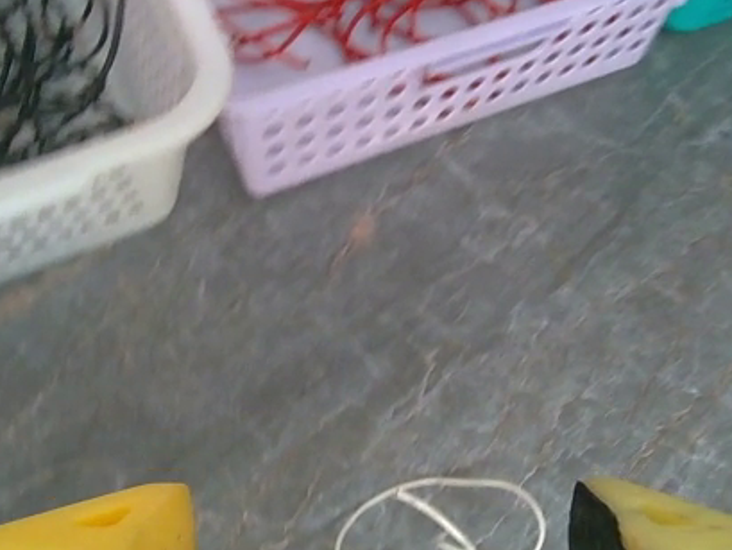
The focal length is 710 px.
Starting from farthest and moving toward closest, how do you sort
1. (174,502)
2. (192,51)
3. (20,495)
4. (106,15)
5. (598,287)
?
(106,15)
(598,287)
(20,495)
(192,51)
(174,502)

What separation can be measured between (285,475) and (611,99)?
0.869ft

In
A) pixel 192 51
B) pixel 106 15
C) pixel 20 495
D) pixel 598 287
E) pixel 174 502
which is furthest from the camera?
pixel 106 15

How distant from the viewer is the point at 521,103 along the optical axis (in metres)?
0.384

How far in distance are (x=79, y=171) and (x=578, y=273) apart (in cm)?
22.7

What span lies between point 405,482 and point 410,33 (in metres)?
0.244

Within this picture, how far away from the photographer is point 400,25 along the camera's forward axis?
1.317 ft

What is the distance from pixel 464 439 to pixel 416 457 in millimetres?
22

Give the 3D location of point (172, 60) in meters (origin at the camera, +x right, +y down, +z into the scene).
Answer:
(-0.079, -0.088, 0.285)

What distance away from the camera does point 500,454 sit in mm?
298

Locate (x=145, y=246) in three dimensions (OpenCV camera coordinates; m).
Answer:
(-0.105, -0.014, 0.335)

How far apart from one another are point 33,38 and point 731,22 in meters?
0.403

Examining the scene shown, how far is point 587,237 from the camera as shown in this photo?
13.68 inches

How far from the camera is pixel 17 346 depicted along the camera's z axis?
0.311 meters

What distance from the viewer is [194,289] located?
326 millimetres

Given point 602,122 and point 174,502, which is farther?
point 602,122

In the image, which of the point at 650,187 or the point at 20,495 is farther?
the point at 650,187

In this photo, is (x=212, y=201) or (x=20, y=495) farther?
(x=212, y=201)

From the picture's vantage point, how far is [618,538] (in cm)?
7.6

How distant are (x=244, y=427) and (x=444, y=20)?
0.257 meters

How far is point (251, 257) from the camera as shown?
335 millimetres

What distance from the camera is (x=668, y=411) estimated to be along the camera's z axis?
30.9 cm

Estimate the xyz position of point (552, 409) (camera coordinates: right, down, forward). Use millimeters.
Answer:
(81, 58, 308)
